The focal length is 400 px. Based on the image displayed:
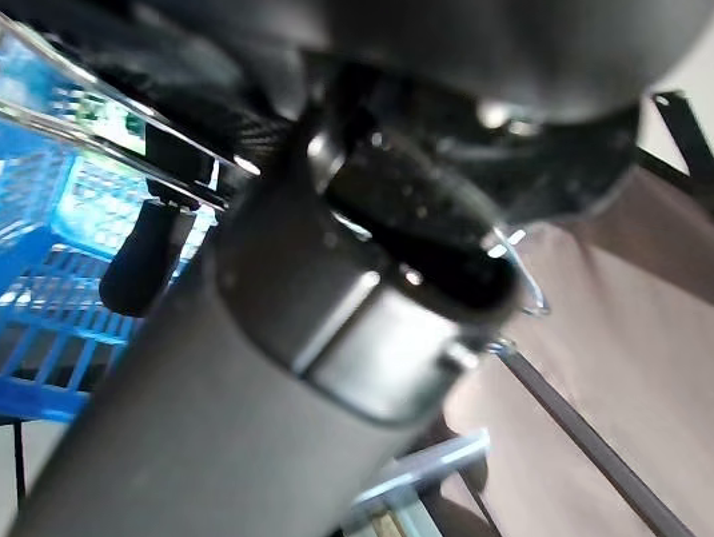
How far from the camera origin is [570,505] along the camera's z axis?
38.83 inches

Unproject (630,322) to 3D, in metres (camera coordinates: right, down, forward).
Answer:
(0.606, 0.123, 0.930)

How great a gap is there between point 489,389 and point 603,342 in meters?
0.321

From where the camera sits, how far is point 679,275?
0.871 meters

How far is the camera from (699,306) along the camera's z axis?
2.771 feet

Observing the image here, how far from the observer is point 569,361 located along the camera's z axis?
39.24 inches

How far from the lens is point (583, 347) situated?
983mm

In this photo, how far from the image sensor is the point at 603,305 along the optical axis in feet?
3.185

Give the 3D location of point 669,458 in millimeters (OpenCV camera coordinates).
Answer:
(651, 399, 847)

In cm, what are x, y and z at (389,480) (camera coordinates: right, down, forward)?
(5.3, 35.4, 65.0)

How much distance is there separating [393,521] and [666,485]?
582 mm

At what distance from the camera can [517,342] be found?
1078mm

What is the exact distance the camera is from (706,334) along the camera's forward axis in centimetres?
83.1

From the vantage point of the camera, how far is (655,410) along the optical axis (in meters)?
0.874
